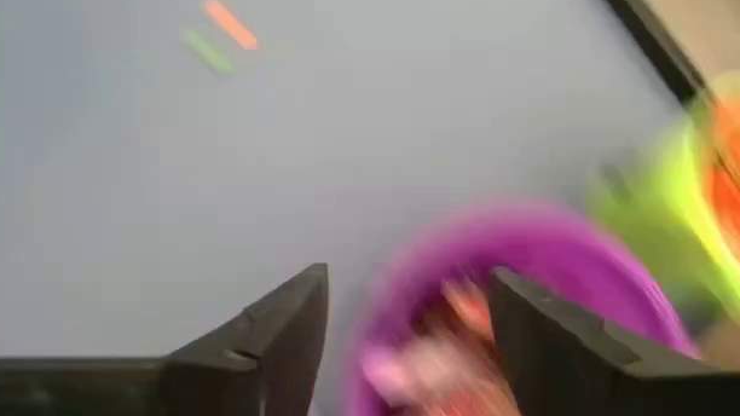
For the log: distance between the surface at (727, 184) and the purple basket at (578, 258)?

13.7 centimetres

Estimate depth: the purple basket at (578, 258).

20.3 centimetres

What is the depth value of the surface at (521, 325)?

8.5 centimetres

